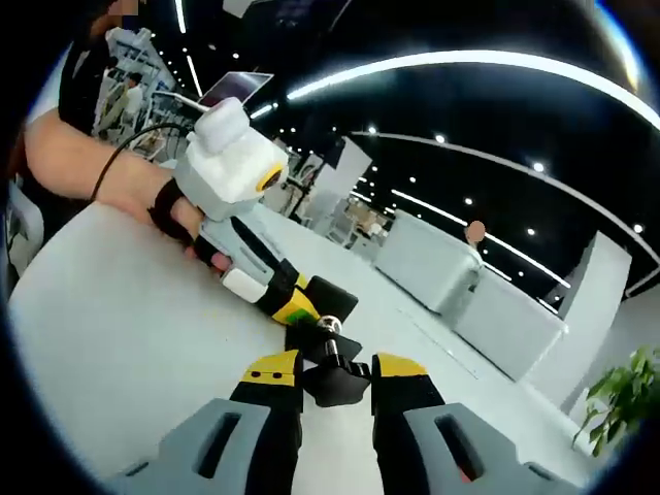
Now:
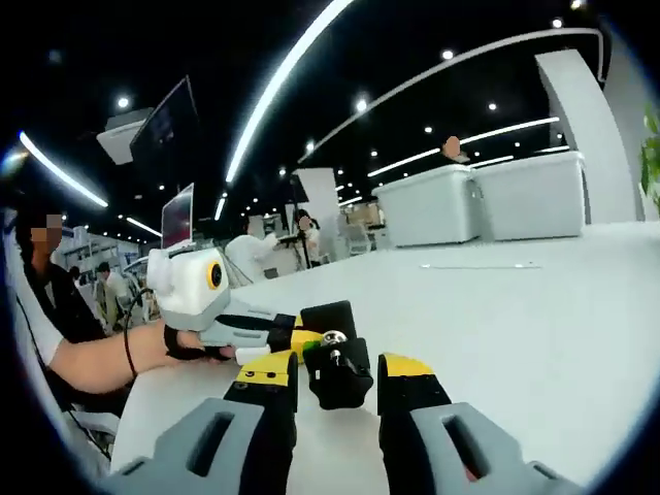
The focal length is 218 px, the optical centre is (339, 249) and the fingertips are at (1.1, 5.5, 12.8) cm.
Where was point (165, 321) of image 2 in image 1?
[176, 176]
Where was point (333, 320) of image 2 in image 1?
[336, 306]
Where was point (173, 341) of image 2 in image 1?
[167, 203]
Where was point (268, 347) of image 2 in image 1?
[266, 288]
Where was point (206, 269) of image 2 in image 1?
[270, 168]
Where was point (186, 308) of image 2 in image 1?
[219, 186]
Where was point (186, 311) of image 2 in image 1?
[216, 189]
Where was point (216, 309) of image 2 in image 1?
[236, 208]
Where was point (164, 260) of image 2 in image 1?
[241, 124]
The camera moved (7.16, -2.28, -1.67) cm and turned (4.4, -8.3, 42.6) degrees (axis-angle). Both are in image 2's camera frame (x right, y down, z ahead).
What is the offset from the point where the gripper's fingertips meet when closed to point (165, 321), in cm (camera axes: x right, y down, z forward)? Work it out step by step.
Match in image 1: (176, 176)
Lens distortion: too large to triangulate
Estimated depth ≈ 14.3 cm
Right of the camera ≈ -15.9 cm
Down from the camera ≈ 6.5 cm
From the fingertips = (right, down, depth) - fingertips = (-15.9, 6.5, 14.3) - (1.1, 5.5, 12.8) = (-17.0, 1.0, 1.5) cm
Would closing now pinch that exact spot? no
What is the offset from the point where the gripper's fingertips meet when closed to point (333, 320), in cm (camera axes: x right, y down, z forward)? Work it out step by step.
Match in image 1: (336, 306)
Lens distortion: small
Corrected for the turn = (336, 306) rotated by (-4.4, 8.3, -42.6) degrees = (413, 299)
Shift in x = 413 - 333 = 80 px
Pixels from centre = 413 - 339 = 74 px
Depth = (focal length × move right - pixels from centre × move ahead) / shift = (218 × 7.16 - 74 × (-1.67)) / 80 = (1560.88 - (-123.58)) / 80 = 1684.46 / 80 = 21.1 cm
Right of the camera ≈ -0.6 cm
Down from the camera ≈ 7.1 cm
From the fingertips = (right, down, depth) - fingertips = (-0.6, 7.1, 21.1) - (1.1, 5.5, 12.8) = (-1.7, 1.6, 8.3) cm
Would closing now pinch that exact spot? no
